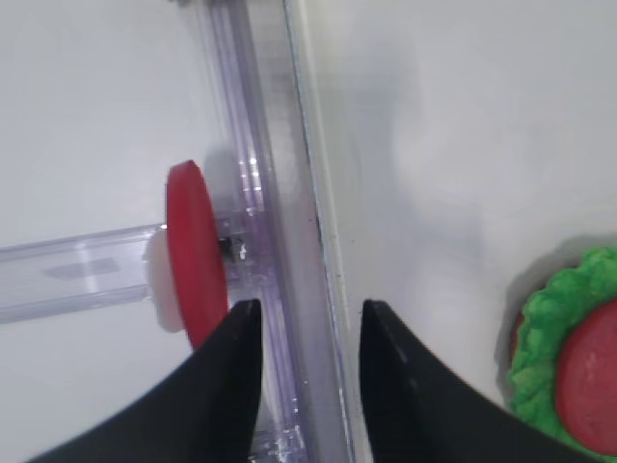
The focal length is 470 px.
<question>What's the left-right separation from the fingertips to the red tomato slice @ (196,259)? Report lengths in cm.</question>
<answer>3.6cm left to line up with the red tomato slice @ (196,259).</answer>
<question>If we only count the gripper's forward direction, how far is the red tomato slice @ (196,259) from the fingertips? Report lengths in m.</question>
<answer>0.029m in the pointing direction.</answer>
